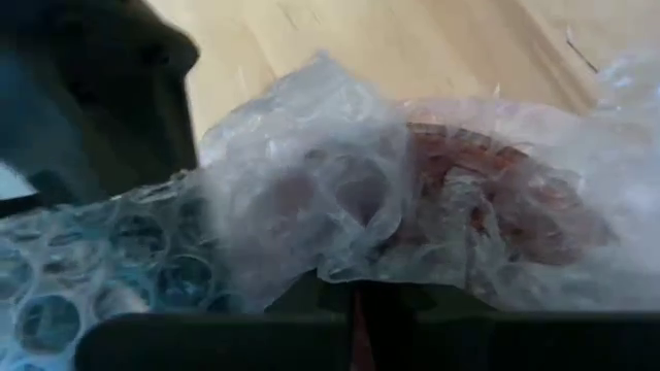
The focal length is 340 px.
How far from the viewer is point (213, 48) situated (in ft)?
0.756

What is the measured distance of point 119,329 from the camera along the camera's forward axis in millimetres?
34

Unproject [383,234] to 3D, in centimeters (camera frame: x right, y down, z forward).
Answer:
(1.3, 1.2, 8.2)

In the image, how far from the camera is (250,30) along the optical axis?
22.1 centimetres

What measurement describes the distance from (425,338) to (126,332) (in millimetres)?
42

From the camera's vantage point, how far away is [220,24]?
0.230 m

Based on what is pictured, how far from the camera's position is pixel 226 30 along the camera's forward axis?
228 mm

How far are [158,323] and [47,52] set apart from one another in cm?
5.6

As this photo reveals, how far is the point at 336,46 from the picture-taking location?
199 millimetres

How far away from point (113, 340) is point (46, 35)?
5.6 centimetres

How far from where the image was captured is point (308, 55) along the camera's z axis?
8.05 inches

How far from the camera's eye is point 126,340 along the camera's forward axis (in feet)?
0.112

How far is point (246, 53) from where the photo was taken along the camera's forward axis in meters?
0.221

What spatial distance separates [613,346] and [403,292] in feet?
0.110

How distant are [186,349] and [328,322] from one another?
0.050ft

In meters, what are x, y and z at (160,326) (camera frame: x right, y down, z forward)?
(-0.017, 0.014, 0.034)

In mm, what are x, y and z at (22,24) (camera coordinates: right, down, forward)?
(-51, -27, 55)
